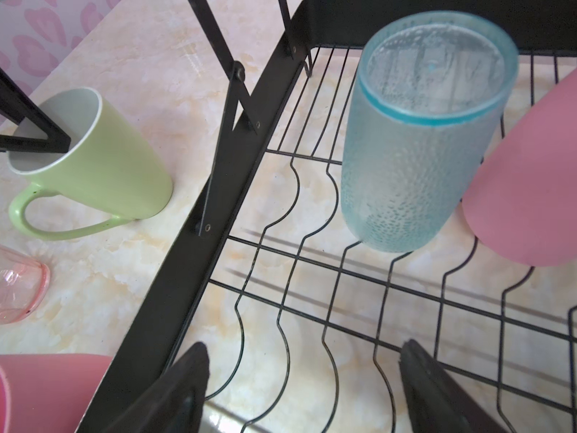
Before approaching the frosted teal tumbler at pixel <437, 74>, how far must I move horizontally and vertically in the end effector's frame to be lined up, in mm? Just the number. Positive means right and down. (54, -92)
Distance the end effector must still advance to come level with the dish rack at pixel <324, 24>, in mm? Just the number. 269
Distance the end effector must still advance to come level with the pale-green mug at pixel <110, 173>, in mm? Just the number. 138
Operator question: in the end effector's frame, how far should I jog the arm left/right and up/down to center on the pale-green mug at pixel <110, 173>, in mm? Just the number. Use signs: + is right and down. (-159, -27)
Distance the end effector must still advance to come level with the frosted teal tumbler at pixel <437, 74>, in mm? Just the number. 45
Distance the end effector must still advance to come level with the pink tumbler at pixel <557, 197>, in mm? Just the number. 44
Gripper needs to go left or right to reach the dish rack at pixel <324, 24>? right
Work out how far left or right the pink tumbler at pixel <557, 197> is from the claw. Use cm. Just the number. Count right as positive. 12.4
